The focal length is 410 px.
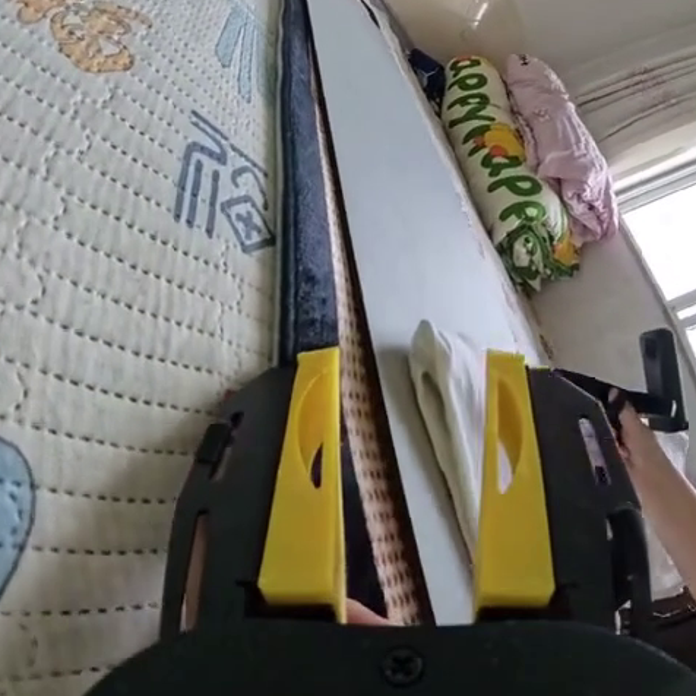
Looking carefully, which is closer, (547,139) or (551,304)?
(547,139)

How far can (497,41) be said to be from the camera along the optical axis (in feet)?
7.160

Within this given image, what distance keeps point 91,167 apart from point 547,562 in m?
0.211

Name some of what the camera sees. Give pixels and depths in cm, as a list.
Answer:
- folded shirt [445,402]: 29.2 cm
- green pillow [502,186]: 166.9 cm

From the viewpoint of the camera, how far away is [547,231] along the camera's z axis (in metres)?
1.737

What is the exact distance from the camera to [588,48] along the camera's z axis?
2190 millimetres

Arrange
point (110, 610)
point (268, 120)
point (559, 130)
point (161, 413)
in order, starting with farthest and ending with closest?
point (559, 130), point (268, 120), point (161, 413), point (110, 610)

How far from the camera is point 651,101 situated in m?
1.885

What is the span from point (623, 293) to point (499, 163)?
1018mm

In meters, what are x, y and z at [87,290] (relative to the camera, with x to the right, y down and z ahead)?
(-0.102, -0.022, 0.143)

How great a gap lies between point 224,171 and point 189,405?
0.473 ft

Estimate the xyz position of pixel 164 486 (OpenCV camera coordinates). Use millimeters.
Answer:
(-70, 51, 144)

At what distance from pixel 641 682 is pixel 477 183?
1.980m

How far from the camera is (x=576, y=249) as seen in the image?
2013 mm

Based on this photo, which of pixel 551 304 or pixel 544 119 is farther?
pixel 551 304

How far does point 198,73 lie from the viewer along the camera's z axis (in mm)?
236

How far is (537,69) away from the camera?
181.7cm

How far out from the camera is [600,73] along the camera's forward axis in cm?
214.6
